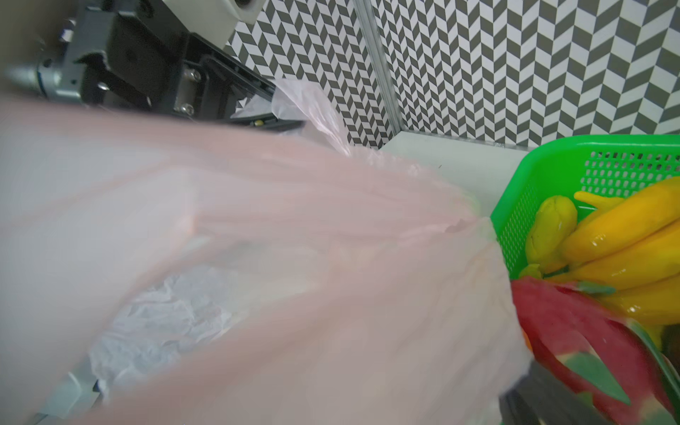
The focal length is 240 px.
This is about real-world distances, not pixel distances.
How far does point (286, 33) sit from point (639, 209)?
670 mm

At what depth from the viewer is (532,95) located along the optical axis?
0.44m

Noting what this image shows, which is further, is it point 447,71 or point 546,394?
point 447,71

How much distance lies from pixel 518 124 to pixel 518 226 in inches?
11.03

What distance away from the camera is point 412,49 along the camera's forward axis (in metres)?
0.58

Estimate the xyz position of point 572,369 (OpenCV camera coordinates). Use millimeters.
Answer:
(157, 104, 177)

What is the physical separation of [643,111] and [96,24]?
0.58 m

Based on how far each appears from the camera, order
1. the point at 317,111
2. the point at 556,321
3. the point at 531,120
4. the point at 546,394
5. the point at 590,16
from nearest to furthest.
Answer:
the point at 546,394, the point at 317,111, the point at 556,321, the point at 590,16, the point at 531,120

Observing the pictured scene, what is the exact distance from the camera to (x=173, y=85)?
14.5cm

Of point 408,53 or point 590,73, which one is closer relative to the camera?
point 590,73

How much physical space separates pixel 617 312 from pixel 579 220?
16.5 centimetres

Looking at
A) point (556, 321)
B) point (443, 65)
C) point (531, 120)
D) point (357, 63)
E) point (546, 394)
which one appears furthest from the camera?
point (357, 63)

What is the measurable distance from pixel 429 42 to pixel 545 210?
1.393ft

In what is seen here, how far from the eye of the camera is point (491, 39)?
0.44 metres

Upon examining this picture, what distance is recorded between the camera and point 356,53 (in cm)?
65.4

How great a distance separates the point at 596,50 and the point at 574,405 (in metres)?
0.48

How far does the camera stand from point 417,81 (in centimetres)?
62.7

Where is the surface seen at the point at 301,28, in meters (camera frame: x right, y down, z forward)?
(-0.141, -0.428, 0.562)

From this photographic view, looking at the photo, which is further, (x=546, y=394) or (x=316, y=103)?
(x=316, y=103)

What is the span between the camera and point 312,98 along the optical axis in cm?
14.8

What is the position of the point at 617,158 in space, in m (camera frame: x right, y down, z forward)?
(0.320, -0.076, 0.297)

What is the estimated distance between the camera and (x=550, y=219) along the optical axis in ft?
1.06

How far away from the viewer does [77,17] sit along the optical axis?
122mm
